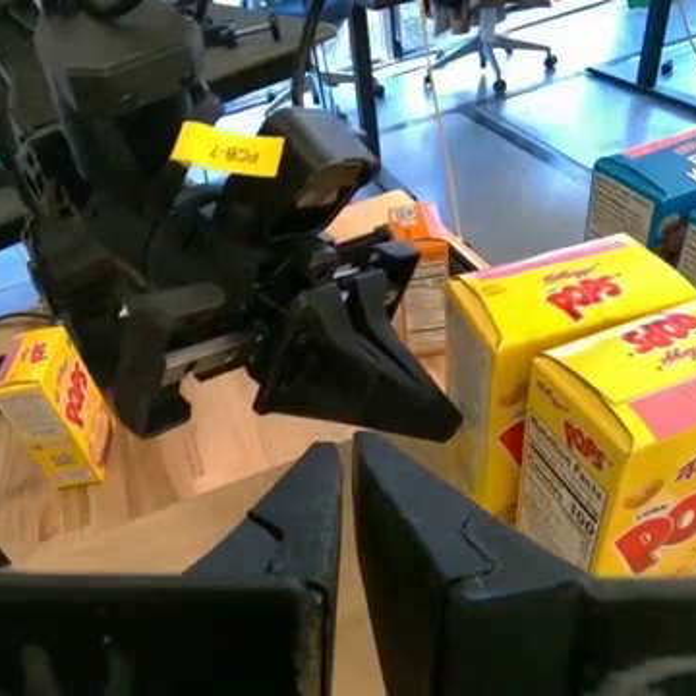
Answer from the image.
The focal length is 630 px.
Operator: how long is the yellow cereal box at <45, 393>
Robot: The overall length of the yellow cereal box at <45, 393> works out to 13.8 cm.
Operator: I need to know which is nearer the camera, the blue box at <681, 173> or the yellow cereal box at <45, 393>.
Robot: Comparing how far the blue box at <681, 173> and the yellow cereal box at <45, 393> are from the camera, the nearer is the blue box.
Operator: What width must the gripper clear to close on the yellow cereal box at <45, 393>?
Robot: Width-wise, the yellow cereal box at <45, 393> comes in at 7.7 cm.
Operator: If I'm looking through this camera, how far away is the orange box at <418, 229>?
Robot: Relative to the camera, the orange box at <418, 229> sits at a depth of 53.7 cm.
